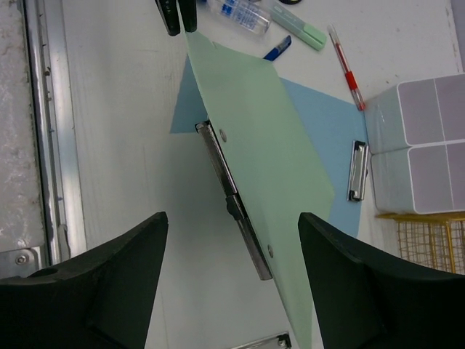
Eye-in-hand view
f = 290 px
To avoid the red pen at pixel (x=349, y=75), the gripper should sidestep left.
If the robot picked up the metal clip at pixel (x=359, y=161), it would carry it to the blue pen at pixel (x=281, y=47) by moving it to the left in the frame.
The blue pen at pixel (x=281, y=47) is the target; the vertical direction the metal clip needs to travel in the image is up.
Looking at the image, the red pen at pixel (x=349, y=75) is positioned relative to the metal clip in this vertical direction: up.
